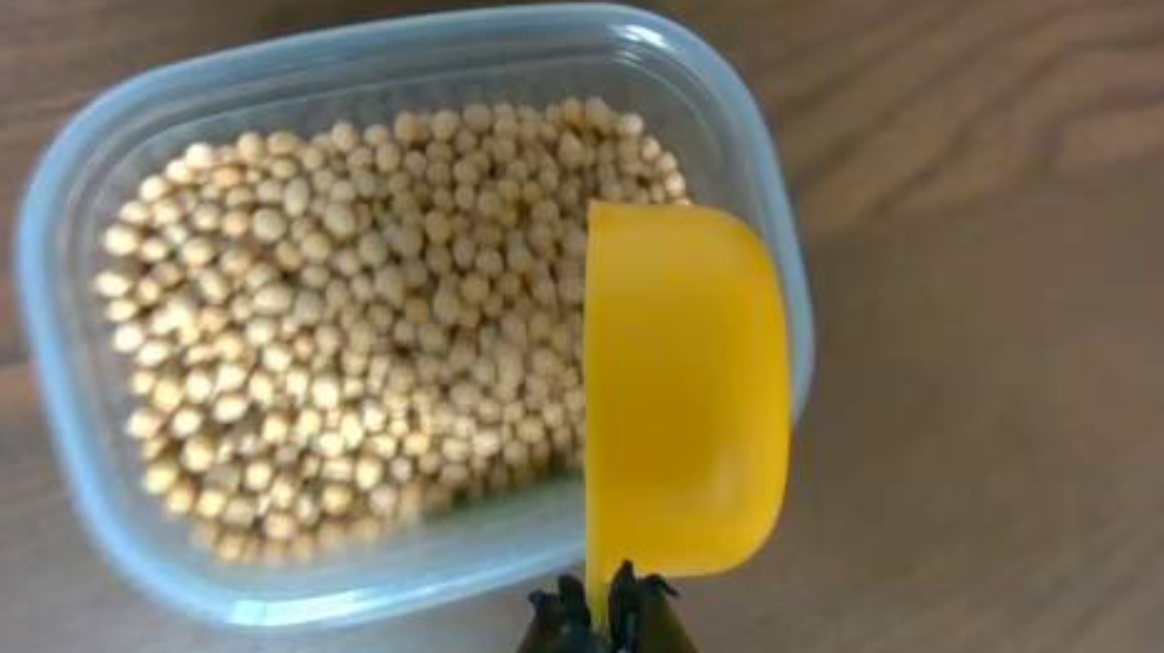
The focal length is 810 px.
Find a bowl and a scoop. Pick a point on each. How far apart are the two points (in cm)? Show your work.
Bowl: pixel (522, 53), depth ≈ 18.4 cm
Scoop: pixel (689, 360), depth ≈ 9.8 cm
Offset across the image ≈ 7.5 cm
Depth offset = 18.4 - 9.8 = 8.6 cm
Total distance = √(offset across the image² + depth offset²) = √(7.5² + 8.6²) = 11.4 cm
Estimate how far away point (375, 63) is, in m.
0.173
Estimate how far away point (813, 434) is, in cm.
26.9
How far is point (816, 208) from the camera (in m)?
0.273
